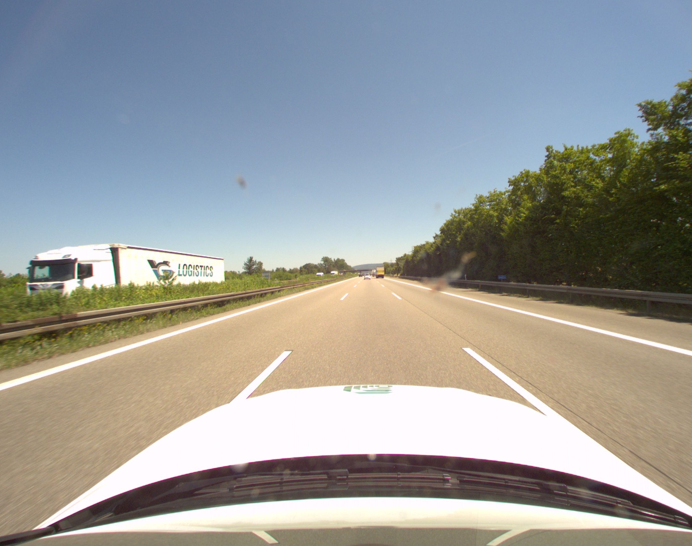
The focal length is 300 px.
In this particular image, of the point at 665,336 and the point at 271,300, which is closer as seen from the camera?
the point at 665,336

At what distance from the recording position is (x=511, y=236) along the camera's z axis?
24.4 meters

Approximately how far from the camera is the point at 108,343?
7.39 meters

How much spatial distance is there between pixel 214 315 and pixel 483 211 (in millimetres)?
26678

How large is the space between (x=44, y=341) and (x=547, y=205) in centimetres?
2521

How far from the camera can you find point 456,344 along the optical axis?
623 cm

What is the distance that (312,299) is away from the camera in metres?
18.7

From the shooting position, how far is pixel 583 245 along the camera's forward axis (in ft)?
54.9

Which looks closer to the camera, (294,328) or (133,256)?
(294,328)

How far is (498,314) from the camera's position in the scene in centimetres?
1039

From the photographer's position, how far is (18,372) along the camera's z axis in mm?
5241

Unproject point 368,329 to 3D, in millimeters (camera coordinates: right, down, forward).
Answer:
(631, 1510, 8217)

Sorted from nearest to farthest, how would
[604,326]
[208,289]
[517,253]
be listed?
[604,326], [208,289], [517,253]

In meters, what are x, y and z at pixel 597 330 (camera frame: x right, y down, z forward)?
(6.25, 1.42, 7.15)

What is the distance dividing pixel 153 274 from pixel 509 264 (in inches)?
1111

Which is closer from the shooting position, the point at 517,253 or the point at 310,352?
the point at 310,352

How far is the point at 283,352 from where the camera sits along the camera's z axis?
604 centimetres

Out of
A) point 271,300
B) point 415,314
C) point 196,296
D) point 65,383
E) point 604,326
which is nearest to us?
point 65,383

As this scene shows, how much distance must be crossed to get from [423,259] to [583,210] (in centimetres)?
4963

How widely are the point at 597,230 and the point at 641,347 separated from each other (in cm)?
1337

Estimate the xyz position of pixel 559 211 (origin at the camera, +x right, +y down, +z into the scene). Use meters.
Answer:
(14.52, -4.15, 19.65)

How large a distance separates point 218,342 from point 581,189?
21171 mm

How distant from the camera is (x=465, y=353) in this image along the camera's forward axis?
575cm
